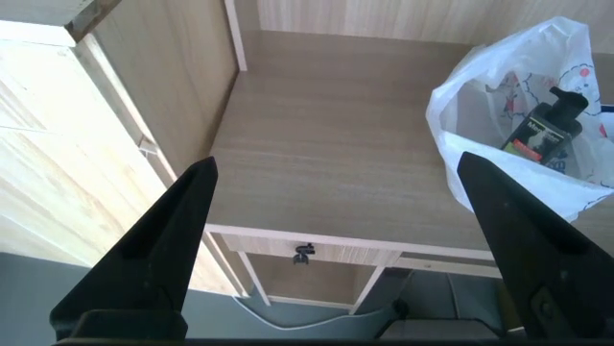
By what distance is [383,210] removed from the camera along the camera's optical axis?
0.458 m

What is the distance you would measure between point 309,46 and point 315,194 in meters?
0.364

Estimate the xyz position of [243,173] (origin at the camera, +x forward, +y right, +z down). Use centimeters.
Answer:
(48.6, -10.1, -1.0)

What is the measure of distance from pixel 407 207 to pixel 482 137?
0.640 feet

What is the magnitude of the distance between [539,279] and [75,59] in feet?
1.147

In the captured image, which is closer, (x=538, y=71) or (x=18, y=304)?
(x=538, y=71)

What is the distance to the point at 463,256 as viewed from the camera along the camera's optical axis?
44.3cm

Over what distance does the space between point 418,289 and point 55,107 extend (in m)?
1.085

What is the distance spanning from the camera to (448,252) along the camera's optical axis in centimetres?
43.9

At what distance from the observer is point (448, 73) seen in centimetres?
63.7

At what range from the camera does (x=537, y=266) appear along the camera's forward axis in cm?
8.7

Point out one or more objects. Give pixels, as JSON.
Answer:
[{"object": "bag", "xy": [470, 154]}]

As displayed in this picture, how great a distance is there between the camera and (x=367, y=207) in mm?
460

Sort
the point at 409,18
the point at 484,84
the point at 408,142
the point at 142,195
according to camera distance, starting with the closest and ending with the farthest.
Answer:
the point at 142,195, the point at 408,142, the point at 484,84, the point at 409,18

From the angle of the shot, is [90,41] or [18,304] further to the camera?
[18,304]

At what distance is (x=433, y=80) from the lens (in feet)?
2.046

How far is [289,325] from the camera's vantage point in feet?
3.356

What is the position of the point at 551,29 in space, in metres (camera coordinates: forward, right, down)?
(0.482, 0.363, -0.228)
